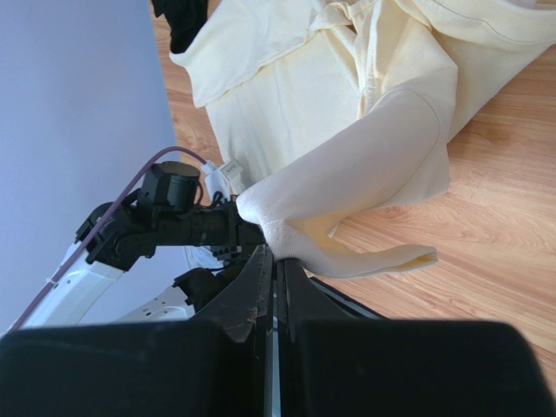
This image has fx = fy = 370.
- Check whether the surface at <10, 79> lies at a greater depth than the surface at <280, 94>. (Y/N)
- Y
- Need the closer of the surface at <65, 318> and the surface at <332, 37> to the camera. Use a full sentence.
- Of the surface at <65, 318> and the surface at <332, 37>, the shallower in depth is the surface at <332, 37>.
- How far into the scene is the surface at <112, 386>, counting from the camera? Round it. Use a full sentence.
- In camera coordinates, the surface at <112, 386> has a depth of 3 cm.
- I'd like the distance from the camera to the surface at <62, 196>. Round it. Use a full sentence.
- From where the picture was taken, the surface at <62, 196> is about 77 cm away.
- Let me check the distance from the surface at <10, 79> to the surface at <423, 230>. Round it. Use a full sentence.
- The distance of the surface at <10, 79> from the surface at <423, 230> is about 73 cm.
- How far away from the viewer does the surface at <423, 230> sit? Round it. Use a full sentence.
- From where the picture was taken, the surface at <423, 230> is about 41 cm away.
